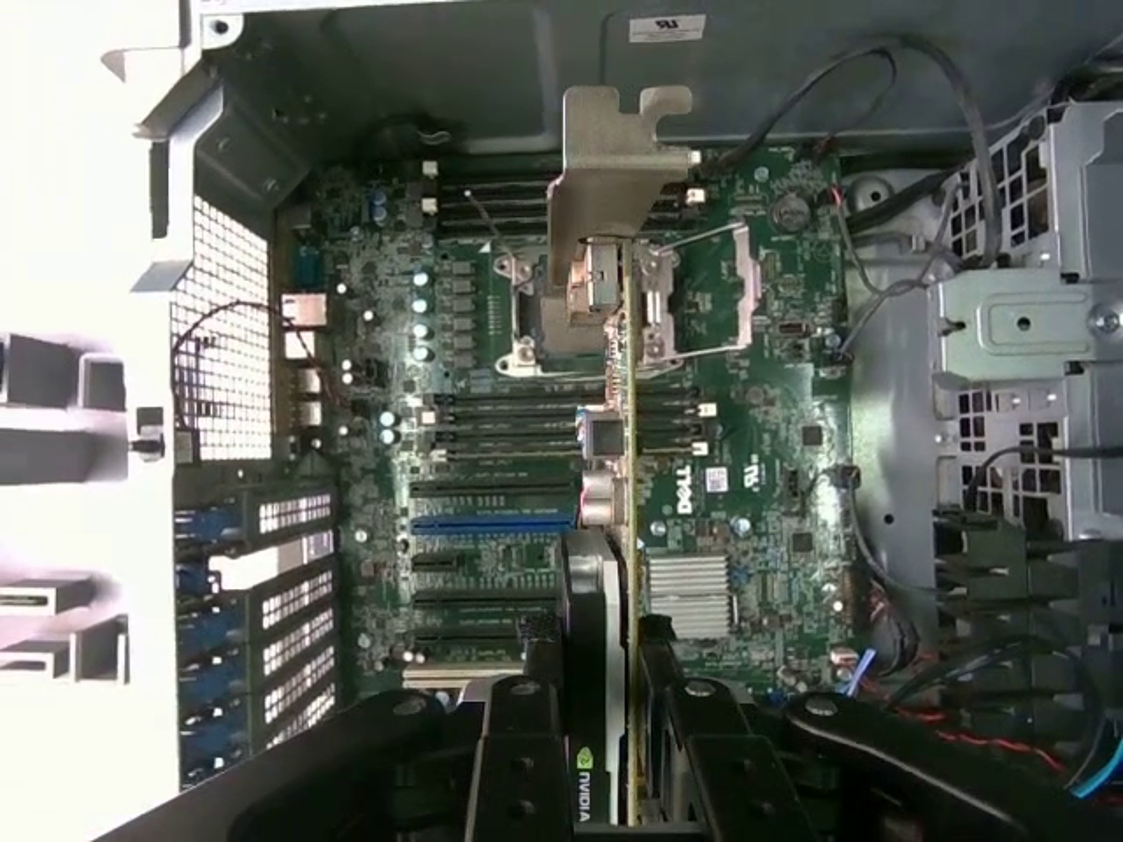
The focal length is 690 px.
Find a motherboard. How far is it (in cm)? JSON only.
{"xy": [453, 385], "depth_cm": 38.5}
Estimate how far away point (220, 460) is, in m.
0.301
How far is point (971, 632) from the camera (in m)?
0.312
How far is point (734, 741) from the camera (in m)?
0.091
